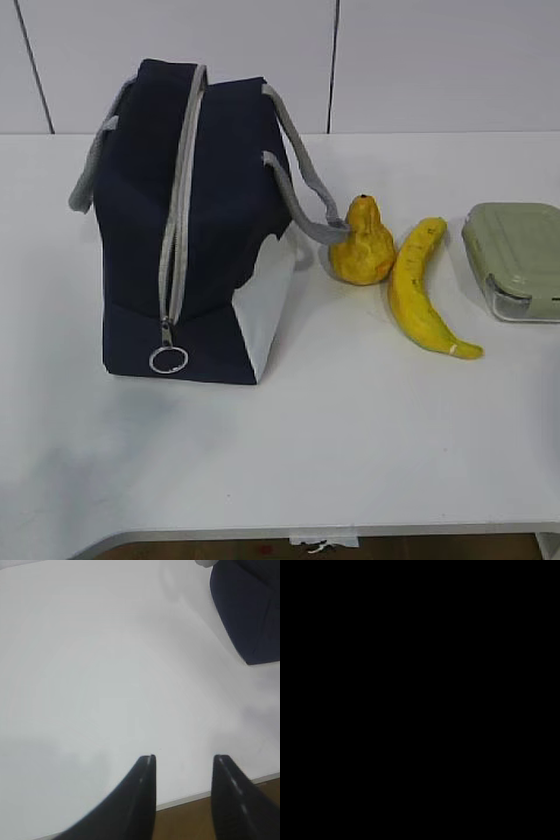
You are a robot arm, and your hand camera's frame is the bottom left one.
* **fingertips to the bag at (270, 610) (millimetres; use signs: + is right and up and forward):** +110, +38, +289
